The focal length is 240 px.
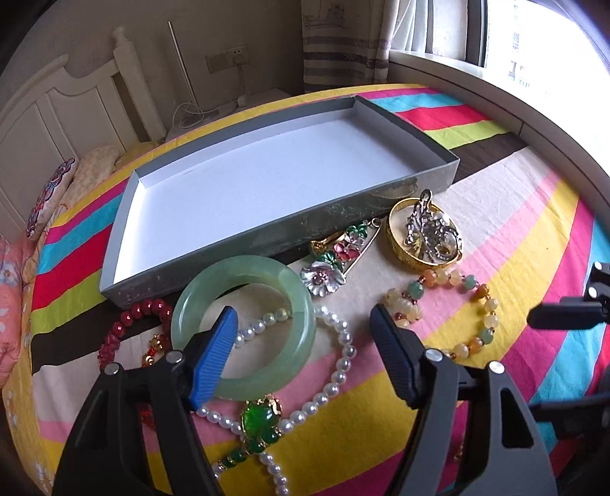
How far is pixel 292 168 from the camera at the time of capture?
0.208m

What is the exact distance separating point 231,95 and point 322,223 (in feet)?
3.257

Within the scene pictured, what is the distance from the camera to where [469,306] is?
117 millimetres

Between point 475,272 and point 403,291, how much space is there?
60 mm

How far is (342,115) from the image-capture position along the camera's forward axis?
0.852ft

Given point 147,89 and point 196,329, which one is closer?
point 196,329

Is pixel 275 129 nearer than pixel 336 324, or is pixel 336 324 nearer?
pixel 336 324

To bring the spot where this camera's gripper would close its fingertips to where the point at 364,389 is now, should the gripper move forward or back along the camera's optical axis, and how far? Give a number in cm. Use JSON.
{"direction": "back", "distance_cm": 2.9}

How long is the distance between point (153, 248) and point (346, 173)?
180 mm

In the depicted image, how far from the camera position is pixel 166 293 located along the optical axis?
0.141 m

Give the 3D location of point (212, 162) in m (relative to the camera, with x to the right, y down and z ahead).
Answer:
(-0.102, -0.098, 0.236)

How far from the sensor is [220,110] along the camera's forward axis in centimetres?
76.4

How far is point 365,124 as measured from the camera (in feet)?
0.812

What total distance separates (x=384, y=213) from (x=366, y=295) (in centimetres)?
6.7

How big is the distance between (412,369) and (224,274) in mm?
108

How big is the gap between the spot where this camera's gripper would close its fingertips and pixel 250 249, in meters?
0.049

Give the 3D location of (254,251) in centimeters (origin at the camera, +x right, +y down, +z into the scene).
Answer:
(-3.1, 0.0, 14.2)

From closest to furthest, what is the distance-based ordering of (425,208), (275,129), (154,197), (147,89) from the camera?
(425,208)
(154,197)
(275,129)
(147,89)

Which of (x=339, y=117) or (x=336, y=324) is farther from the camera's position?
(x=339, y=117)

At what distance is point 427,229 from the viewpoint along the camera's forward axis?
142 mm

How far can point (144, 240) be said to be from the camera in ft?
0.583

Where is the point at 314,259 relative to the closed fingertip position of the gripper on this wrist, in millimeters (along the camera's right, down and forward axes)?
(7, -29, 20)

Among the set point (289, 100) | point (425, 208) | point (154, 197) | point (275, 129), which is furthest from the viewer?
point (289, 100)

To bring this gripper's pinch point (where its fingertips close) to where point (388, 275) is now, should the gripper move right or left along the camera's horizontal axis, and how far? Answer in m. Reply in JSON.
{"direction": "right", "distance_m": 0.052}

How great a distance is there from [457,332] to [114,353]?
0.231m

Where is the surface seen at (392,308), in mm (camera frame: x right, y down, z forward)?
(48, 31, 119)

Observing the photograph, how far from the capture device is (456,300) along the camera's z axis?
4.75 inches
